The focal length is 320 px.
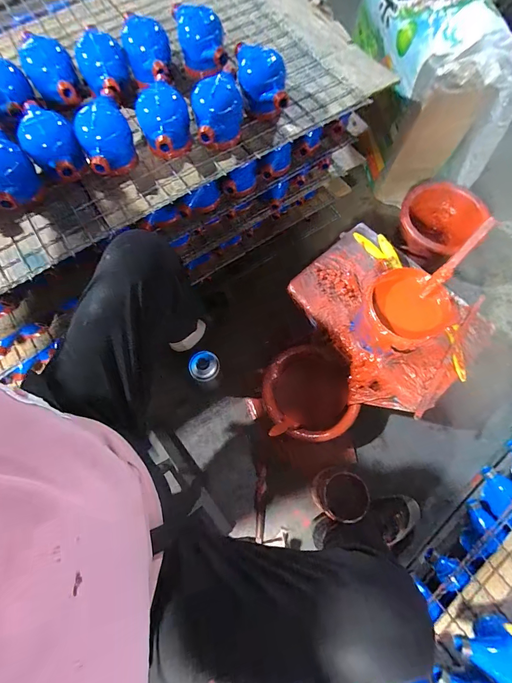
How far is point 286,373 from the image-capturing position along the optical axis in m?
0.85

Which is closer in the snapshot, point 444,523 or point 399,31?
point 444,523

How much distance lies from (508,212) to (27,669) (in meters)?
1.46

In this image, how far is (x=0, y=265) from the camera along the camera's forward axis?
0.50 meters

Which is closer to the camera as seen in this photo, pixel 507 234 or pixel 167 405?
pixel 167 405

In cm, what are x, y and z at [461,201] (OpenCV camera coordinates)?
(57.0, -39.0, 89.4)

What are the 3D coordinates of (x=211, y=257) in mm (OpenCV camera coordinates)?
(-113, -212, 809)

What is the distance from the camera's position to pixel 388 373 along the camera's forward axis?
2.137ft

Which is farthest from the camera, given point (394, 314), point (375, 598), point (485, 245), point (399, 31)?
point (485, 245)

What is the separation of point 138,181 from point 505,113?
2.812 feet

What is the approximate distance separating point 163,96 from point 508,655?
977 mm

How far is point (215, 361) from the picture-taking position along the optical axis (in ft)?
2.26

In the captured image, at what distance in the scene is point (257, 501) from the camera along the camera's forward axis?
72.8 centimetres

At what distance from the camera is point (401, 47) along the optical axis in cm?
78.9

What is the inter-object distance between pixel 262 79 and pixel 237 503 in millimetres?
848

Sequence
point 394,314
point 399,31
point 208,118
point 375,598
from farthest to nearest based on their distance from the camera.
1. point 399,31
2. point 394,314
3. point 208,118
4. point 375,598

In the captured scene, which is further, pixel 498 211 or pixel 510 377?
pixel 498 211

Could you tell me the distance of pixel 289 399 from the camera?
33.94 inches

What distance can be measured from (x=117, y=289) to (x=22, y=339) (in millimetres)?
380

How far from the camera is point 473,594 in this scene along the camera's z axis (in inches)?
20.79

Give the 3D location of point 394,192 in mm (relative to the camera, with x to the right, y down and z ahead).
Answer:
(454, -489, 1057)

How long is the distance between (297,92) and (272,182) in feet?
0.59

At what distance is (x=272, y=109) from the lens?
61.9 cm
